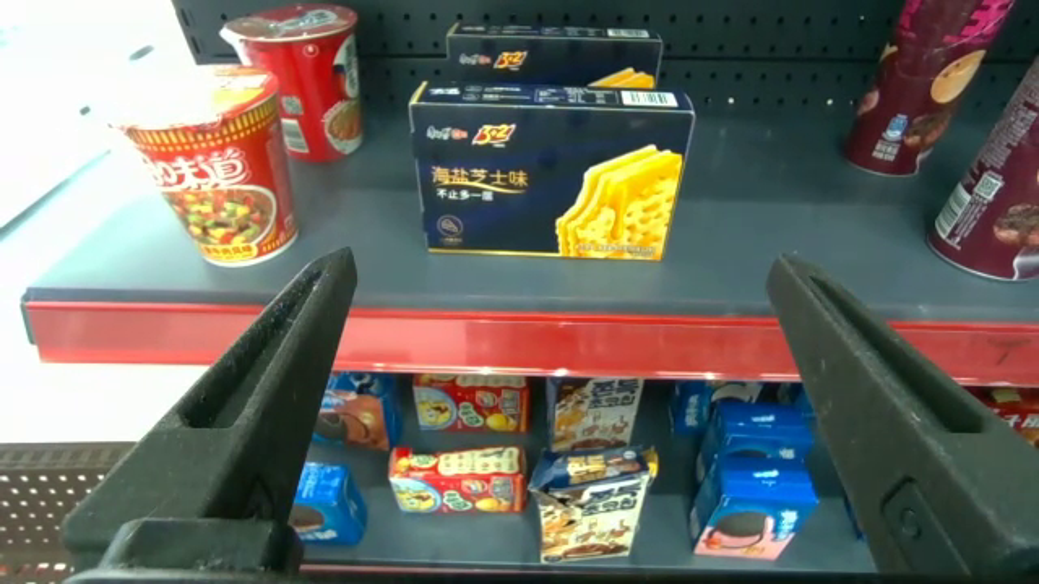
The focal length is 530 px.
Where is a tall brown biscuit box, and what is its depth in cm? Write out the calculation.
Position in the image: (947, 30)
Endpoints: (880, 55), (959, 95)
Span in the image = √((959 − 880)² + (95 − 55)²) = 89 px
True span ≈ 6.4 cm
Depth = focal length × true span / span in the image = 530 × 6.4 / 89 = 38.1 cm
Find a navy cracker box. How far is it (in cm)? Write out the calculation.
Position in the image: (549, 163)
Endpoints: (417, 165), (681, 177)
Span in the image = √((681 − 417)² + (177 − 165)²) = 264 px
True span ≈ 15.2 cm
Depth = focal length × true span / span in the image = 530 × 15.2 / 264 = 30.5 cm
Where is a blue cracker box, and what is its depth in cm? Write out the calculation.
Position in the image: (330, 510)
Endpoints: (325, 542), (333, 466)
Span in the image = √((333 − 325)² + (542 − 466)²) = 76 px
True span ≈ 8.7 cm
Depth = focal length × true span / span in the image = 530 × 8.7 / 76 = 60.7 cm
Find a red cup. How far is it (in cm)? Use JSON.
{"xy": [294, 39], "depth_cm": 37.3}
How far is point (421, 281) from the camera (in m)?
0.324
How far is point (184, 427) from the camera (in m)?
0.075
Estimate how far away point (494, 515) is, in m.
0.620
